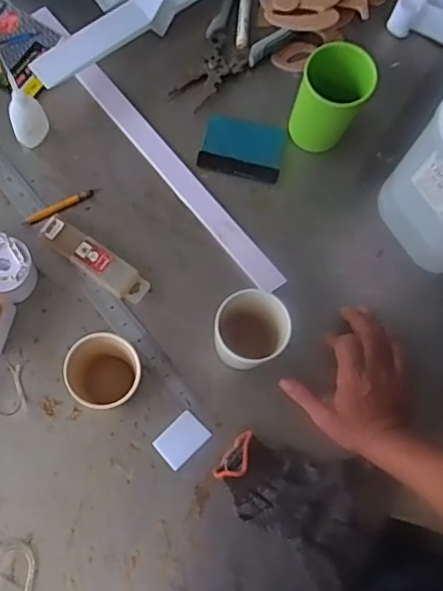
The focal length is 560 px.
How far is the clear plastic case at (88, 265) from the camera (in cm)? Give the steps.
Endpoints: (41, 222), (144, 297)
Actual size ≈ 14.6 cm
Apparent size = sqrt((144 - 41)^2 + (297 - 222)^2) = 127 px
Distance from the camera = focal length * actual size / apparent size = 560 * 14.6 / 127 = 64.4 cm
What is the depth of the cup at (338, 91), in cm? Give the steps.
Endpoints: (362, 48), (293, 144)
Actual size ≈ 13.4 cm
Apparent size = sqrt((362 - 293)^2 + (144 - 48)^2) = 118 px
Distance from the camera = focal length * actual size / apparent size = 560 * 13.4 / 118 = 63.6 cm
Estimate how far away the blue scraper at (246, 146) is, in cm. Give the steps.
Endpoints: (202, 139), (284, 158)
Actual size ≈ 10.0 cm
Apparent size = sqrt((284 - 202)^2 + (158 - 139)^2) = 84 px
Distance from the camera = focal length * actual size / apparent size = 560 * 10.0 / 84 = 66.7 cm
